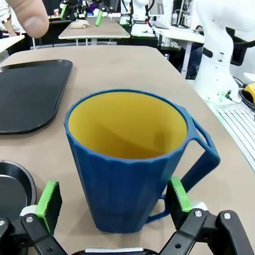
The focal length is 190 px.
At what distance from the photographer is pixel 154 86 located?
434 mm

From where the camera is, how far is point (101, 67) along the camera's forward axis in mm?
519

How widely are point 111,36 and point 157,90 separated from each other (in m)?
1.29

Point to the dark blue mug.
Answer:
(129, 165)

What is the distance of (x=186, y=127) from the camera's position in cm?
11.8

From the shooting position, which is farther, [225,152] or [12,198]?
[225,152]

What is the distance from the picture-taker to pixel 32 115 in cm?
30.8

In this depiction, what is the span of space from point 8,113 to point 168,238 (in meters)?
0.33

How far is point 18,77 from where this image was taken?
1.460 ft

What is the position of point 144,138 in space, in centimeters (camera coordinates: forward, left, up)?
(16.3, -1.5, -0.9)

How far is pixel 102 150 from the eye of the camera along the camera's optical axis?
0.17m

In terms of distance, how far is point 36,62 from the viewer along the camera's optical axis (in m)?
0.51

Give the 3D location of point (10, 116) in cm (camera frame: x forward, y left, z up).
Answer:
(30.4, 21.2, 2.2)

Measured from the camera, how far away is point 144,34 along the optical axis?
1583 millimetres

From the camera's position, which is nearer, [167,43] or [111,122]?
[111,122]

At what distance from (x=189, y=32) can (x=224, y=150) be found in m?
2.05

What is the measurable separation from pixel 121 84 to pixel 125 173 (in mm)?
359
